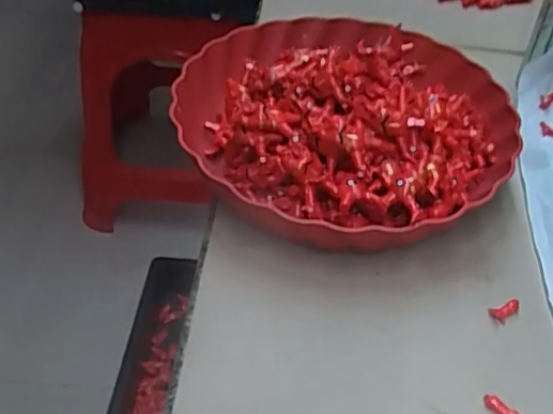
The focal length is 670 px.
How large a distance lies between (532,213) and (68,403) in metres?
0.925

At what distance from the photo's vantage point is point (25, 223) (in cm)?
145.2

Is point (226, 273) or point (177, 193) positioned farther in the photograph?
point (177, 193)

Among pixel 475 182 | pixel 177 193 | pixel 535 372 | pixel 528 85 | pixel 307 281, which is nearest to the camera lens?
pixel 535 372

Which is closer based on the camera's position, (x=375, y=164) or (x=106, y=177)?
(x=375, y=164)

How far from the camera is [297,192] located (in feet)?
1.370

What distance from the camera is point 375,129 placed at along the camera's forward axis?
1.354 feet

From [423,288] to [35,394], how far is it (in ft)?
3.007

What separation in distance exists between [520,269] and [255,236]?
17.4 centimetres

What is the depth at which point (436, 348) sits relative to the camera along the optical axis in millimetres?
387

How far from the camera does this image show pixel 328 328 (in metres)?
0.397

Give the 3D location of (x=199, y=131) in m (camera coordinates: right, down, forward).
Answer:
(-0.055, -0.055, 0.495)

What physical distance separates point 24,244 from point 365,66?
117.2 centimetres

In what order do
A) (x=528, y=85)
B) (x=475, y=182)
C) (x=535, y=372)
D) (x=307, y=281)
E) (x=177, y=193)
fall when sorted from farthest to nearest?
(x=177, y=193)
(x=528, y=85)
(x=475, y=182)
(x=307, y=281)
(x=535, y=372)

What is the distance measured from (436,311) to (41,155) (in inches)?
47.14

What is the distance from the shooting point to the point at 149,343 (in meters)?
1.182

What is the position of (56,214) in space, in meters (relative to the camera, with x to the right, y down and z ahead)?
(-0.452, 0.016, 1.421)

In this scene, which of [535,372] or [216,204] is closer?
[535,372]

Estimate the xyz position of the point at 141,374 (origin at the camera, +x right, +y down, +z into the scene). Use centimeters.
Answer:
(-22.2, 27.8, 112.4)

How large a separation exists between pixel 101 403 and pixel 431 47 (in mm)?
877

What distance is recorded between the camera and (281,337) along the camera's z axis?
392 mm

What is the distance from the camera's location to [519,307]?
0.405 meters

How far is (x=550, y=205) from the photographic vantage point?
45.6 centimetres
